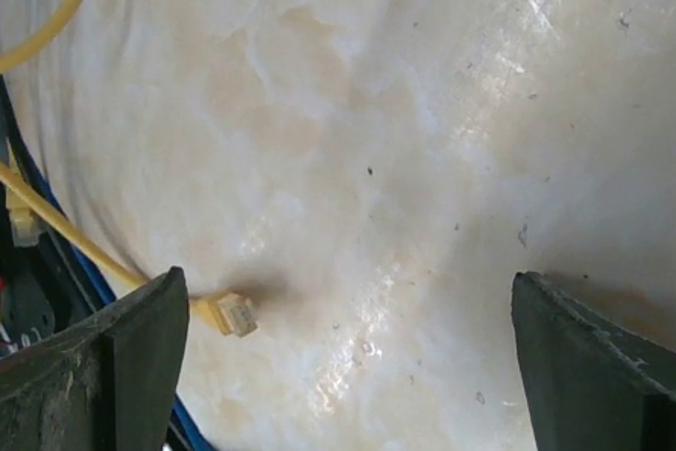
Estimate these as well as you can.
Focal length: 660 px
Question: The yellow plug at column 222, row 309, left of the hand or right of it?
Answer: left

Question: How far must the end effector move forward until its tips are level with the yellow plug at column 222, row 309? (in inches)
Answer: 1.5

